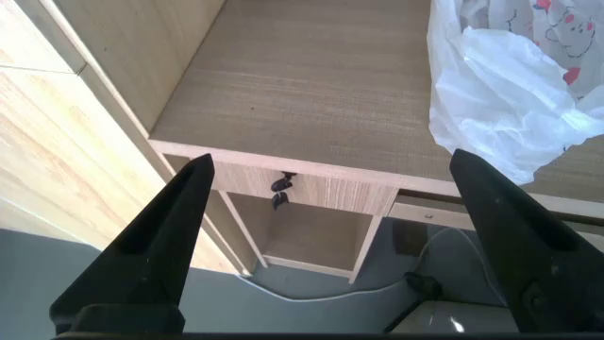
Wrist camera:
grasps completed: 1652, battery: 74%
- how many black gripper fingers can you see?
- two
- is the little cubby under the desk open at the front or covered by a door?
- open at the front
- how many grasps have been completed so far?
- 1652 grasps have been completed.
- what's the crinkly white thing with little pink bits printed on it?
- it looks like a thin plastic bag.
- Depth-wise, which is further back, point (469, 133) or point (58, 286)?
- Point (58, 286).
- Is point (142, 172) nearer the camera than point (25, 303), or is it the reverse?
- Point (142, 172).
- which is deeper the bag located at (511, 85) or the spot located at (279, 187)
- The spot located at (279, 187).
